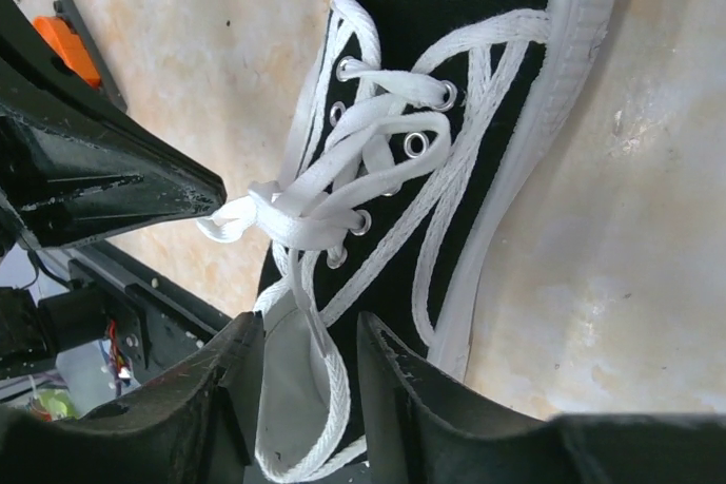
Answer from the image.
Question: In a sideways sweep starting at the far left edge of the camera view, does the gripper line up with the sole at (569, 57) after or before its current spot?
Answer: After.

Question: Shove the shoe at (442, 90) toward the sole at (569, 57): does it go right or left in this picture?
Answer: Right.

